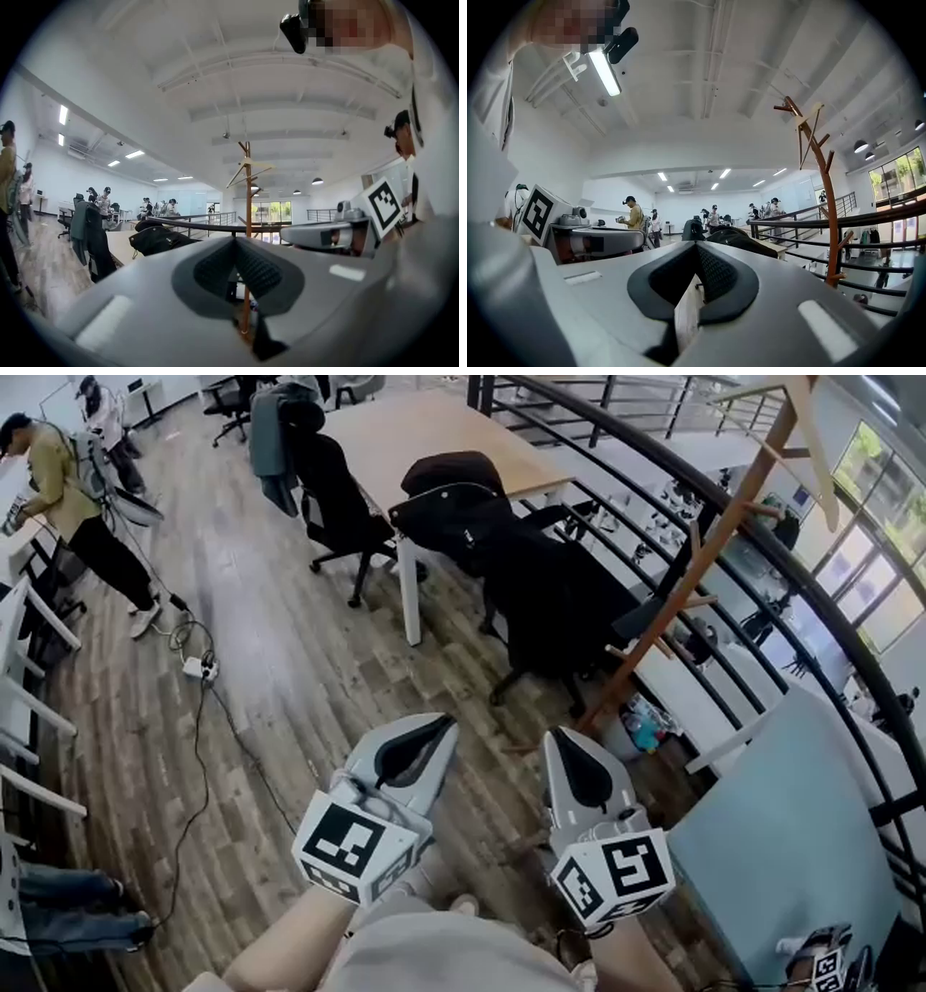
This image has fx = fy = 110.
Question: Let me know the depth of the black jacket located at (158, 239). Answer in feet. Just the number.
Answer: 1.2

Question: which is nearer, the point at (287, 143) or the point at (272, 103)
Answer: point at (272, 103)

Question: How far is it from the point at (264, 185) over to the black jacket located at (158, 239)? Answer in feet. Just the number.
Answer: 24.2

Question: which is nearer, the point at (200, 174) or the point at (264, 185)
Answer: point at (200, 174)

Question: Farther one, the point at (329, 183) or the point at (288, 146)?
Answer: point at (329, 183)

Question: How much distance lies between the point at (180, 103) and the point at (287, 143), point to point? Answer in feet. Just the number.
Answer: 13.8

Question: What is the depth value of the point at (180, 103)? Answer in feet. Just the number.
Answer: 7.2

